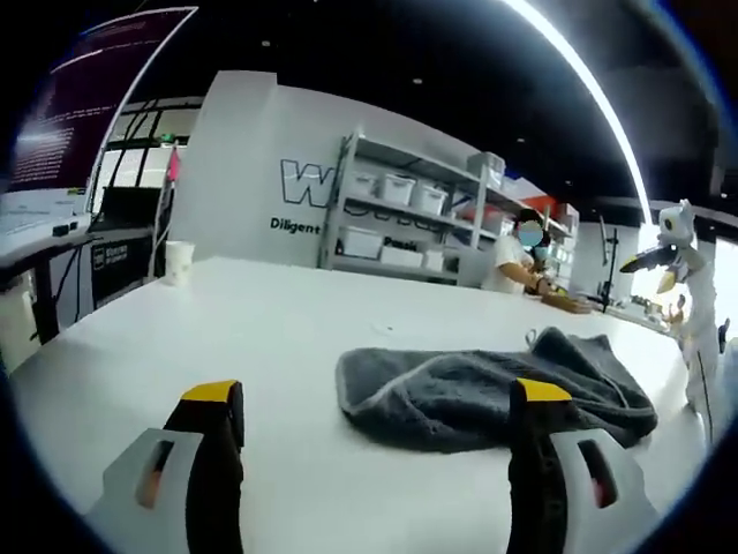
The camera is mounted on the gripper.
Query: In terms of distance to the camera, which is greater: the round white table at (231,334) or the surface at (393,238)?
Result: the surface at (393,238)
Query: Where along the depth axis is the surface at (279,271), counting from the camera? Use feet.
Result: 2.5 feet
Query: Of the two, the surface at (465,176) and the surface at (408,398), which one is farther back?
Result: the surface at (465,176)
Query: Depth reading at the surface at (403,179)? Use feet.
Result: 6.8 feet
